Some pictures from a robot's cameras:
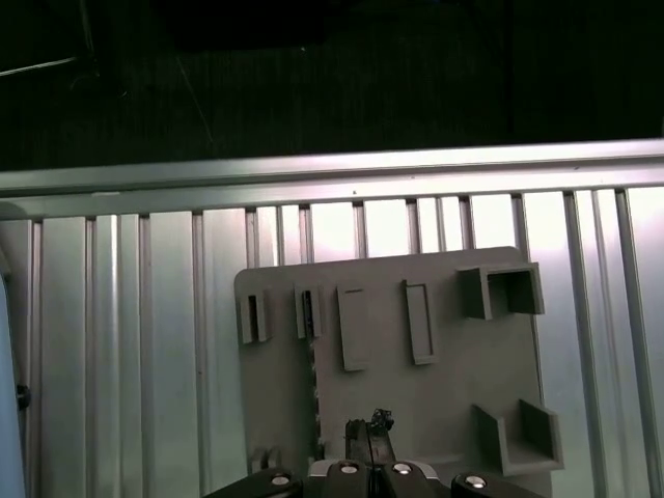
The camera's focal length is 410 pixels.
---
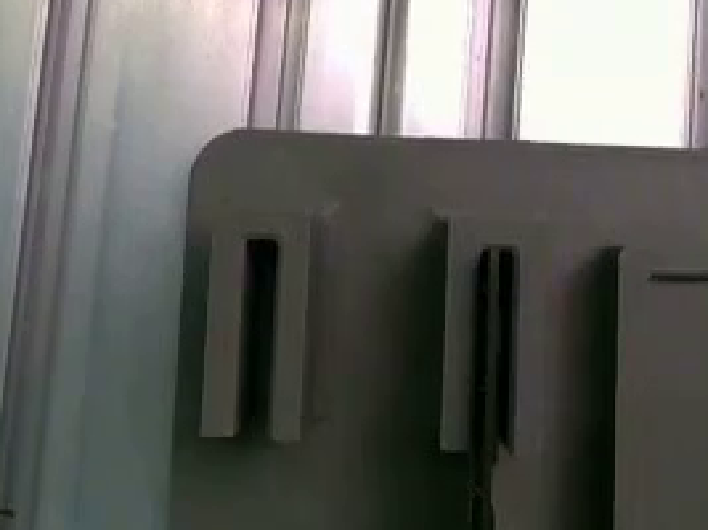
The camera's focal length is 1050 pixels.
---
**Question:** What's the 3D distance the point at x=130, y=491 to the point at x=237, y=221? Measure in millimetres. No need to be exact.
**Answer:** 57mm

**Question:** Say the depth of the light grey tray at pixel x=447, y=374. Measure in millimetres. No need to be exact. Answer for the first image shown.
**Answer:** 288mm

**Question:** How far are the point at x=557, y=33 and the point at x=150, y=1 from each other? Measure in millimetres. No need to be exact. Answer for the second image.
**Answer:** 75mm

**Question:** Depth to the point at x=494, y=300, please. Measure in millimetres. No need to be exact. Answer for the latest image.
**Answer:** 163mm

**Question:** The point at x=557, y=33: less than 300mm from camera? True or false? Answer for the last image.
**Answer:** true

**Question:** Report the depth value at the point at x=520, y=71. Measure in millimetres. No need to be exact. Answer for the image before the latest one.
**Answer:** 1124mm

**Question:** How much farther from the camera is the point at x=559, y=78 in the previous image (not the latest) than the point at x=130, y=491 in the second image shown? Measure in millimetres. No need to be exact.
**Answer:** 931mm

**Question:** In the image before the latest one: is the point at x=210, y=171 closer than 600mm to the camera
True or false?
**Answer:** true

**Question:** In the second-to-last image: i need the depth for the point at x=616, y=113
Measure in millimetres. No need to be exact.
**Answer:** 1113mm

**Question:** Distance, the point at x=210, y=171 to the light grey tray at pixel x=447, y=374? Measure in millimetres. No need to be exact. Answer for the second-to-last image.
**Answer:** 224mm

